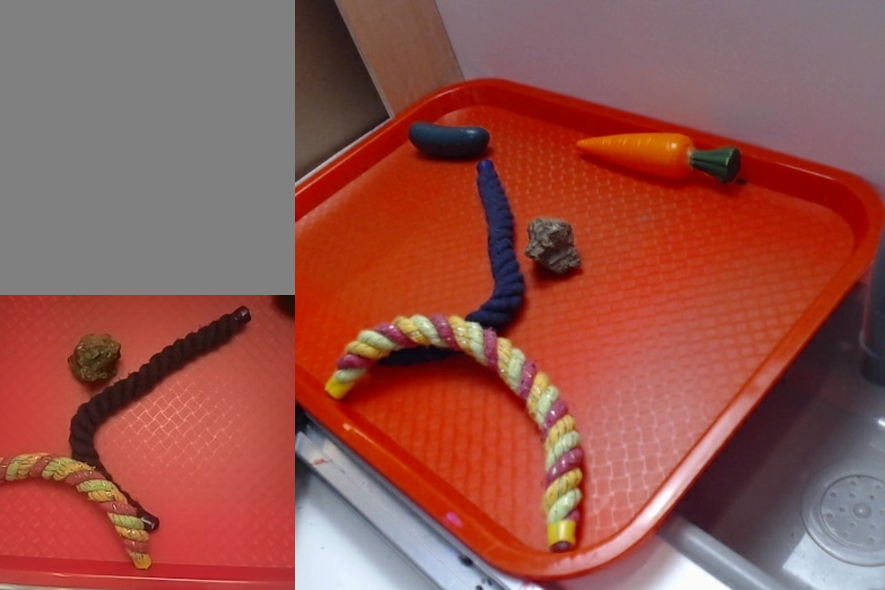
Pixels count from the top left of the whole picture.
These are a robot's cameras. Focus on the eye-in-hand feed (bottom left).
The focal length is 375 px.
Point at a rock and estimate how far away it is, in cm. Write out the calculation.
Pixel: (94, 357)
Opposite edges: (68, 359), (119, 359)
Size in the image = 119 - 68 = 51 px
True size ~ 3.9 cm
Depth = focal length * true size / size in the image = 375 * 3.9 / 51 = 28.7 cm
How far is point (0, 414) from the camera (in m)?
0.29
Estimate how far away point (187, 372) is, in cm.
28.6
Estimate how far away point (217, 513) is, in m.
0.28
